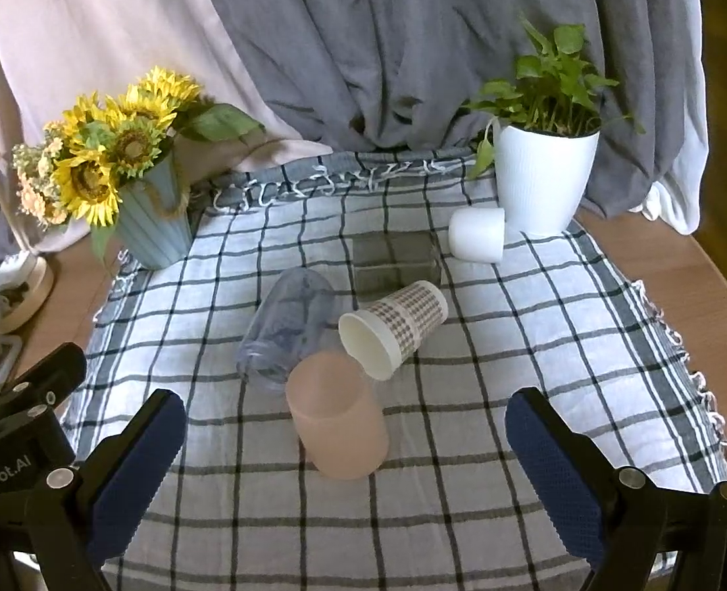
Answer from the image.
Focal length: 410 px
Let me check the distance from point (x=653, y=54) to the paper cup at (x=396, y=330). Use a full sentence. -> The straight-line distance between point (x=653, y=54) and the paper cup at (x=396, y=330) is 50 cm.
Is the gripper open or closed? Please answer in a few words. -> It is open.
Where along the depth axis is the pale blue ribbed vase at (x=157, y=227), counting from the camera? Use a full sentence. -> The pale blue ribbed vase at (x=157, y=227) sits 52 cm from the camera.
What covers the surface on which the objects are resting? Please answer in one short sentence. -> The surface is covered by a white cloth with a dark checked pattern and fringed edges.
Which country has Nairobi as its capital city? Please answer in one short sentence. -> Nairobi is the capital city of Kenya.
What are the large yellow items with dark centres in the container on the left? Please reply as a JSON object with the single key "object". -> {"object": "sunflowers"}
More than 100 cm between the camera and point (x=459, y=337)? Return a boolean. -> false
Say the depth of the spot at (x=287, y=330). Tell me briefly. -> The scene depth at the spot at (x=287, y=330) is 40 cm.
